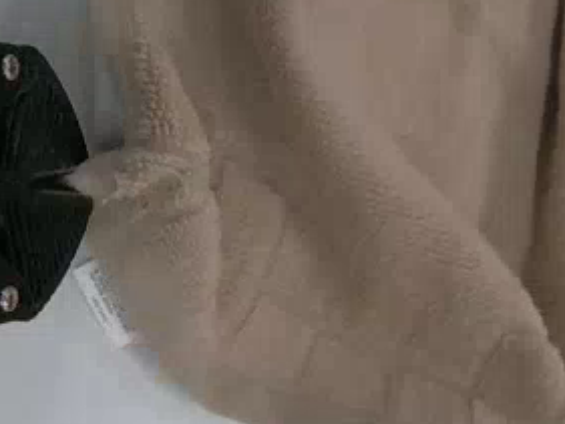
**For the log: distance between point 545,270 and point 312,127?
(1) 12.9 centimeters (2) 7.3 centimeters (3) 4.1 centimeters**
(1)

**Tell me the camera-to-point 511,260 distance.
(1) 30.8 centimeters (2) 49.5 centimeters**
(1)

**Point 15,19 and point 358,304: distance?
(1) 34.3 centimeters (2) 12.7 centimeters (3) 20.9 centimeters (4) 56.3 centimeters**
(2)

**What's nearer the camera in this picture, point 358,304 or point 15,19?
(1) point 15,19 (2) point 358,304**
(1)

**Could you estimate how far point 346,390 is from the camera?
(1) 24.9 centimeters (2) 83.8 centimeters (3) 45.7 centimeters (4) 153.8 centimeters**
(1)

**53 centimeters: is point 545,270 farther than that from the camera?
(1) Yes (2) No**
(2)

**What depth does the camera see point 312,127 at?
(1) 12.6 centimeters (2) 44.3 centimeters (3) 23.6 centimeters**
(3)

